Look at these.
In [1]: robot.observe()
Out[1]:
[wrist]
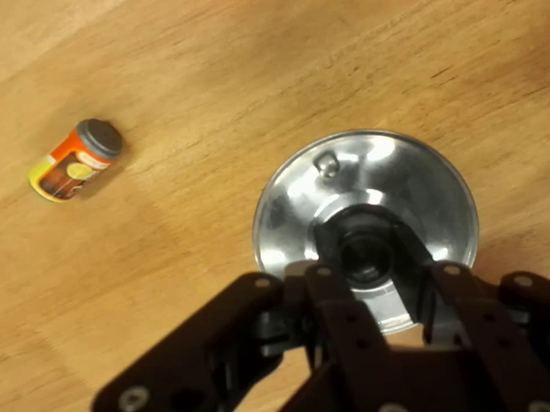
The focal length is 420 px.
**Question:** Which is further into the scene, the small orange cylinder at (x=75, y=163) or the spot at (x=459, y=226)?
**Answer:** the small orange cylinder at (x=75, y=163)

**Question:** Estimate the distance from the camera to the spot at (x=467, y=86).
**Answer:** around 23.4 cm

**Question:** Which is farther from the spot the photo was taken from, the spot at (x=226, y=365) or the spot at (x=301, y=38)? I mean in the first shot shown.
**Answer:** the spot at (x=301, y=38)

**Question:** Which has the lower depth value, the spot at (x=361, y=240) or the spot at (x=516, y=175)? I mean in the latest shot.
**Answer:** the spot at (x=361, y=240)

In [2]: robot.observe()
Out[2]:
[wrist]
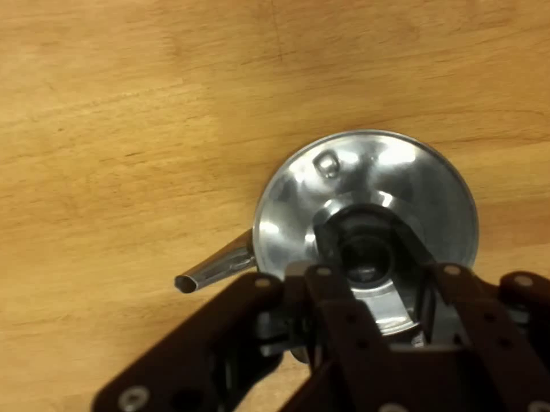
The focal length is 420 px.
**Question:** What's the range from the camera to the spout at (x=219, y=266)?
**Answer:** around 25.3 cm

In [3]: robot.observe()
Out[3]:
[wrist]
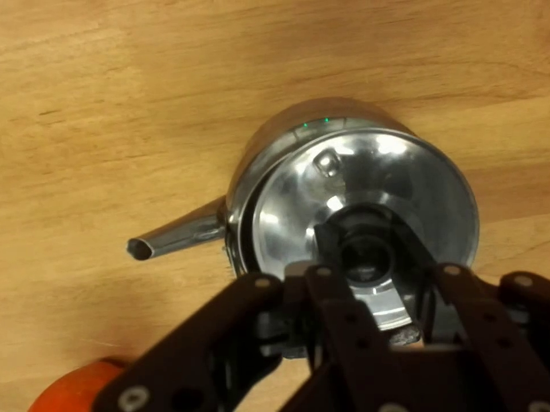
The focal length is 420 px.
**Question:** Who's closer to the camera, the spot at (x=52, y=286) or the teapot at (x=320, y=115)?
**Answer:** the teapot at (x=320, y=115)

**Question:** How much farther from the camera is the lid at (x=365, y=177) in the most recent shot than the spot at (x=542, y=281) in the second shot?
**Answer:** 4.6 cm

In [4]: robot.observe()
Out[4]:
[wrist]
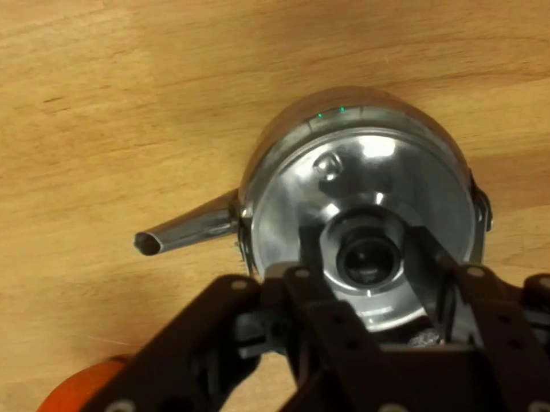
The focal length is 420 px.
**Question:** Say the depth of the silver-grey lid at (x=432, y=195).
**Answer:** around 16.1 cm

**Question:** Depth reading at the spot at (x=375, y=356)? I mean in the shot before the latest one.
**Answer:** around 8.2 cm

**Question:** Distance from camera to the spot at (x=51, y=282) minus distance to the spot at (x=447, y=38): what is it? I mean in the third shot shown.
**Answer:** around 7.3 cm

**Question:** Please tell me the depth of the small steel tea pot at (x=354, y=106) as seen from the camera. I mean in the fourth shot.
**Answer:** around 16.2 cm

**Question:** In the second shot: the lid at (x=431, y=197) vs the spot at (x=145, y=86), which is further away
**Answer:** the spot at (x=145, y=86)

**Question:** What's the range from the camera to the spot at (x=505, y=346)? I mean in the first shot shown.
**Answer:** around 8.5 cm

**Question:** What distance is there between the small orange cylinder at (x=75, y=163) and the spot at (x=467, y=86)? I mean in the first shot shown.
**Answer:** around 22.9 cm

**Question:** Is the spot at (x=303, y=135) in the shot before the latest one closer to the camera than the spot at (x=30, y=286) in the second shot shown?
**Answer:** yes

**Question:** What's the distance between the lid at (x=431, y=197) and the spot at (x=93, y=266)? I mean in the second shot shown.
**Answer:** around 25.6 cm

